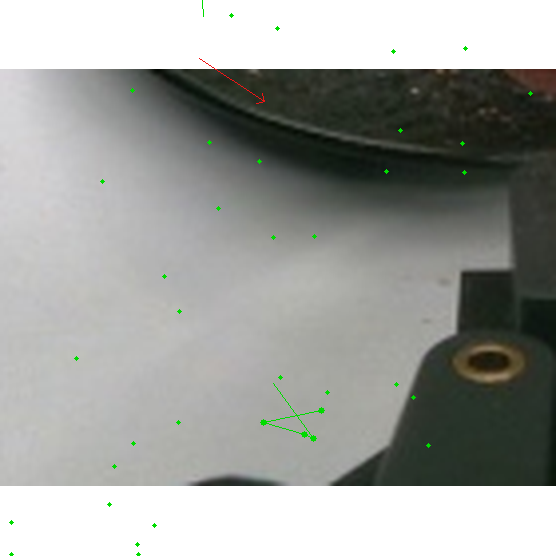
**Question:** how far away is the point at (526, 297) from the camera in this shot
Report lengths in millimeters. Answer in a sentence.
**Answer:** It's about 75 mm away.

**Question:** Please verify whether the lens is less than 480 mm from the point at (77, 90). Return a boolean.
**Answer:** True

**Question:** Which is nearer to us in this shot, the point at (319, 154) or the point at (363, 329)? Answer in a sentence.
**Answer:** It's the point at (363, 329).

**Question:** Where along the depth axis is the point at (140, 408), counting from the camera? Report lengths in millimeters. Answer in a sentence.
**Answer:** I'd say 166 mm.

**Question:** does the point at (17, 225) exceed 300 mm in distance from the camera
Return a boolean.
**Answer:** False

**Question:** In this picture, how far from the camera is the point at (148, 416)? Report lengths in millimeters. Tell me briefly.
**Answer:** Depth: 164 mm.

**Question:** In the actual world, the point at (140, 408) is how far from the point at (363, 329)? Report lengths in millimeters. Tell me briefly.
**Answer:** approx 42 mm

